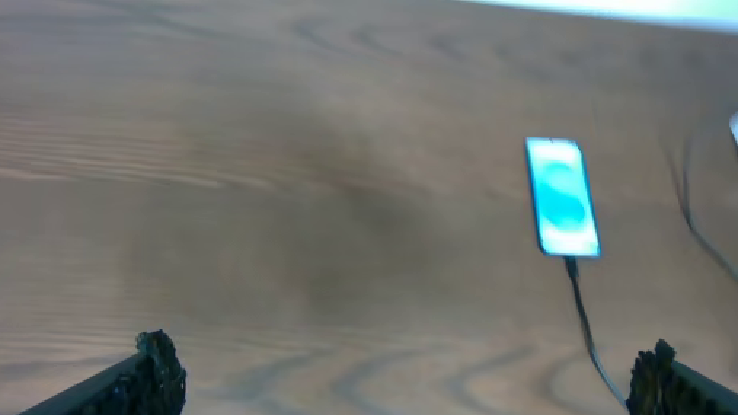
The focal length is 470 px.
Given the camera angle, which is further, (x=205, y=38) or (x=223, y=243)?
(x=205, y=38)

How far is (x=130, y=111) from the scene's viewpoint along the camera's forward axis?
58.0 centimetres

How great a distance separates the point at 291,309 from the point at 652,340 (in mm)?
403

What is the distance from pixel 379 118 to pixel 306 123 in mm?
91

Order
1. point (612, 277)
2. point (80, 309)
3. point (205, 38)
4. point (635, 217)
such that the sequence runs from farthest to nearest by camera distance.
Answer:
point (205, 38) > point (635, 217) > point (612, 277) > point (80, 309)

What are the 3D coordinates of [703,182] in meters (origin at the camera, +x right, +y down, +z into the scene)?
(0.461, -0.034, 0.613)

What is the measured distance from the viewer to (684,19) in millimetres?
751

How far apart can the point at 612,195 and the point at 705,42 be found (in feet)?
1.261

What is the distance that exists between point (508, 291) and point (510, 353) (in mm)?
67

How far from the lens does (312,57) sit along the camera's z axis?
64.3 centimetres

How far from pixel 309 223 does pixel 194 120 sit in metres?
0.193

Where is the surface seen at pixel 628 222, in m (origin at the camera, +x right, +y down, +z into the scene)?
(0.328, 0.018, 0.574)

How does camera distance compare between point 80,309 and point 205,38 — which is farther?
point 205,38

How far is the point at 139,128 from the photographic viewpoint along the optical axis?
0.571m

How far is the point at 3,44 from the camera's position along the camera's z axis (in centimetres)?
60.6

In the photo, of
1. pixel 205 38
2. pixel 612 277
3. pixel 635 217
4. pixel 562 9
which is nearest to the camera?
pixel 612 277

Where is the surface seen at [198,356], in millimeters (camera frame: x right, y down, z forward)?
(-163, 143, 465)

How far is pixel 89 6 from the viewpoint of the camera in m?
0.645

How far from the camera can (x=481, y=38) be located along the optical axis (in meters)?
0.690

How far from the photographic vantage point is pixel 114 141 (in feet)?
1.837

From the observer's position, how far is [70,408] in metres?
0.073

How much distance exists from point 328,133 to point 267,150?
0.077 m

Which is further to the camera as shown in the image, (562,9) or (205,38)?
(562,9)
